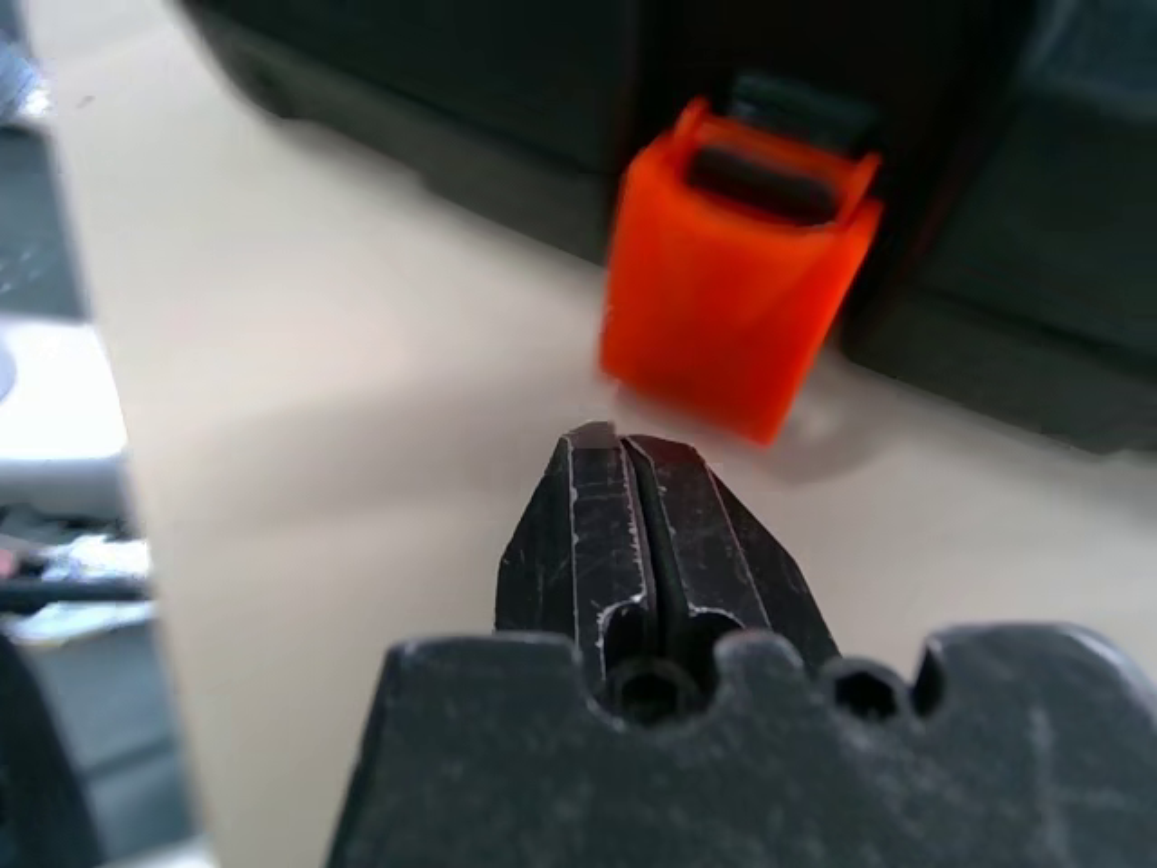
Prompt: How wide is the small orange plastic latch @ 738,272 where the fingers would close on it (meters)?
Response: About 0.028 meters.

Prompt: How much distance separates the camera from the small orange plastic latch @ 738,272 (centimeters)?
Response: About 7.9 centimeters.

